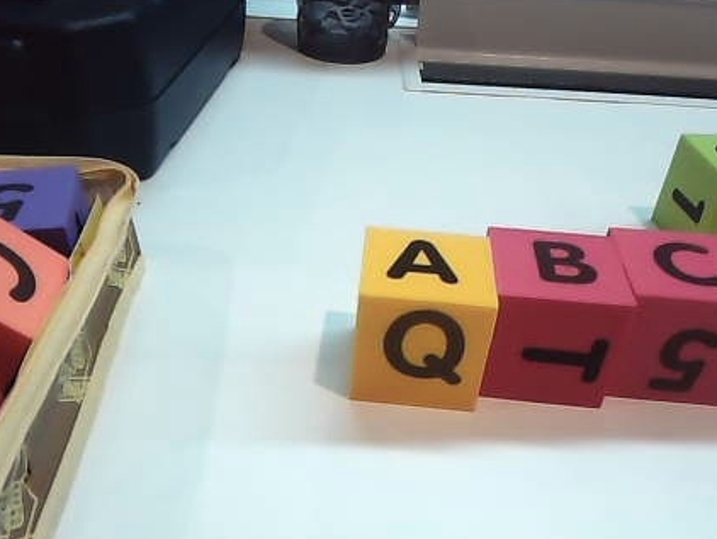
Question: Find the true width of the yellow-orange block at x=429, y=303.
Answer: That'd be about 4.9 centimeters.

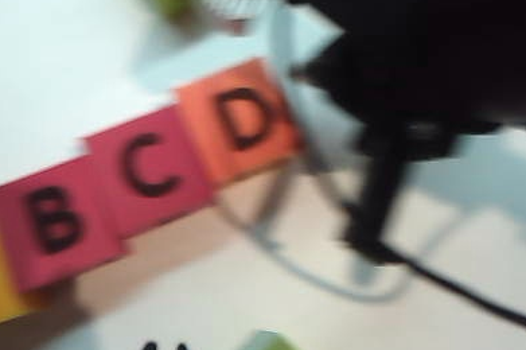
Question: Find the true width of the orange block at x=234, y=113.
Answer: That'd be about 4.9 centimeters.

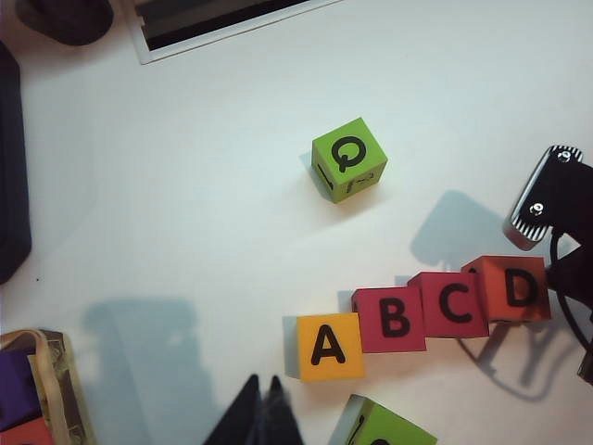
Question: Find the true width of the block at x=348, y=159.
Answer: That'd be about 6.5 centimeters.

